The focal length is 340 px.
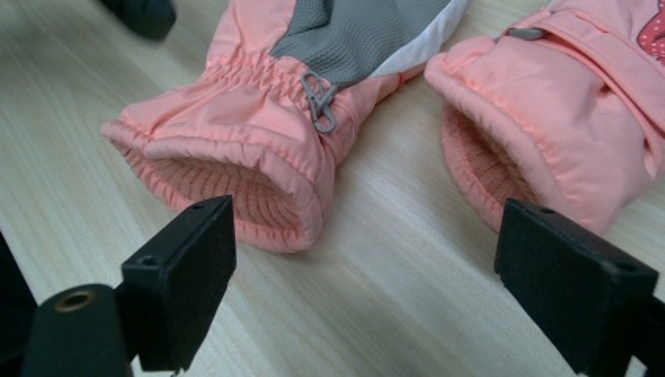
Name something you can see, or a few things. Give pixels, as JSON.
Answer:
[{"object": "cuff", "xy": [234, 172]}]

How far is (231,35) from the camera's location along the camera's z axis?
154mm

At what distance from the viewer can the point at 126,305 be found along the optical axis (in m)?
0.06

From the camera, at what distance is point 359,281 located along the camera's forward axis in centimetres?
13.6

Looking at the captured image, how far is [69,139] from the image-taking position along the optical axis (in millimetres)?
192

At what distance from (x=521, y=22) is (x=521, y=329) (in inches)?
4.60

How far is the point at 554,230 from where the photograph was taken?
7.3cm

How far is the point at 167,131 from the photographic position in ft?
0.35

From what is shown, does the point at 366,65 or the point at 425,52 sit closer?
the point at 366,65

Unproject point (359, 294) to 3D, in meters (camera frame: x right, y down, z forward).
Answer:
(0.011, 0.042, 0.134)

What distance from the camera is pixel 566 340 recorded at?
70 millimetres

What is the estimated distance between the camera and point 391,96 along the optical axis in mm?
180

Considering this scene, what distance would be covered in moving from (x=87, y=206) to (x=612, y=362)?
0.20 meters

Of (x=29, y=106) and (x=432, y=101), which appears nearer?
(x=432, y=101)

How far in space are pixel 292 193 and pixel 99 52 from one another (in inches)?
8.43

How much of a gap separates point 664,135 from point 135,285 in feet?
0.51

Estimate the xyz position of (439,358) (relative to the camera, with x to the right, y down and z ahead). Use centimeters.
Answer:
(3.8, 6.1, 12.1)

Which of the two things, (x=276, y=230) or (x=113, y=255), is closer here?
(x=276, y=230)
